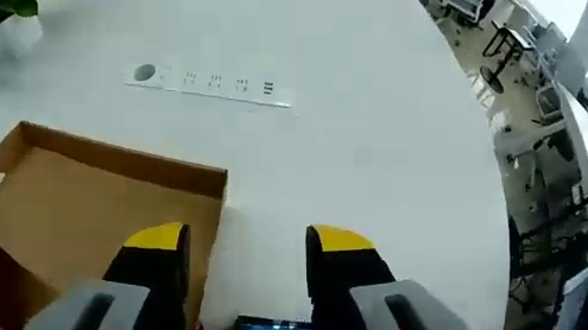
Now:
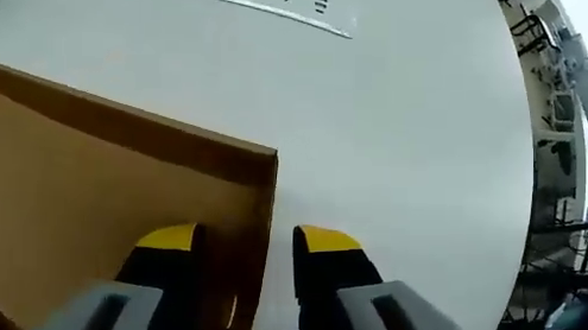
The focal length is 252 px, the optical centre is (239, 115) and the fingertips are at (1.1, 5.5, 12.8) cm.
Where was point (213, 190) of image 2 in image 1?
[199, 201]
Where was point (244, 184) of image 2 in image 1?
[215, 198]
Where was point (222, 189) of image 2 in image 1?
[205, 202]
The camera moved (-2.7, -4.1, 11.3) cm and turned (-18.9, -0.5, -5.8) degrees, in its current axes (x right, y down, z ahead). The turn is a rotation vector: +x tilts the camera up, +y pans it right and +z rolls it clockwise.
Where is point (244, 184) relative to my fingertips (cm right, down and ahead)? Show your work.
Same point in image 1: (215, 198)
Lens distortion: small
With the camera's turn undone = (215, 198) rotated by (18.9, 0.5, 5.8) degrees = (215, 110)
Disparity in y = 110 − 184 = -74 px
Pixels from centre = 110 − 115 = -5 px
Depth = (focal length × move down − pixels from centre × move ahead) ÷ disparity = (252 × (-4.1) − (-5) × 11.3) ÷ (-74) = (-1033.2 − (-56.5)) ÷ (-74) = -976.7 ÷ (-74) = 13.2 cm
Right of the camera = (x − centre x) × depth ÷ focal length = (244 − 239) × 13.2 ÷ 252 = 0.3 cm
Down from the camera = (y − centre y) × depth ÷ focal length = (184 − 115) × 13.2 ÷ 252 = 3.6 cm
Offset = (right, down, depth) − fingertips = (0.3, 3.6, 13.2) − (1.1, 5.5, 12.8) = (-0.8, -1.9, 0.4) cm
Between the fingers? no
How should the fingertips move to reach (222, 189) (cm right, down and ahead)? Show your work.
Same point in image 1: (205, 202)
Lens distortion: too large to triangulate
Estimated depth ≈ 14.0 cm
Right of the camera ≈ -1.0 cm
Down from the camera ≈ 4.3 cm
Offset = (right, down, depth) − fingertips = (-1.0, 4.3, 14.0) − (1.1, 5.5, 12.8) = (-2.1, -1.2, 1.2) cm
Between the fingers? maybe
